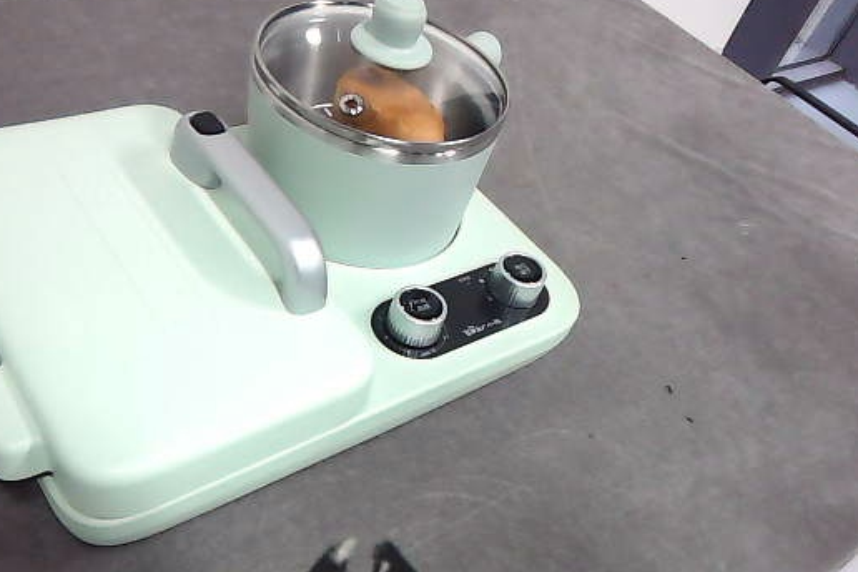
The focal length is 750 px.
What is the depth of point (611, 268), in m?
0.626
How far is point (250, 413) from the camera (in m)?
0.350
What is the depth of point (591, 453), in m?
0.496
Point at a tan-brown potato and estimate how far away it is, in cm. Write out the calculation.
Pixel: (391, 102)
Opposite edges: (337, 90), (443, 117)
Size in pixels = √((443 − 337)² + (117 − 90)²) = 109 px
Real size ≈ 6.8 cm
Depth = focal length × real size ÷ size in pixels = 750 × 6.8 ÷ 109 = 46.8 cm
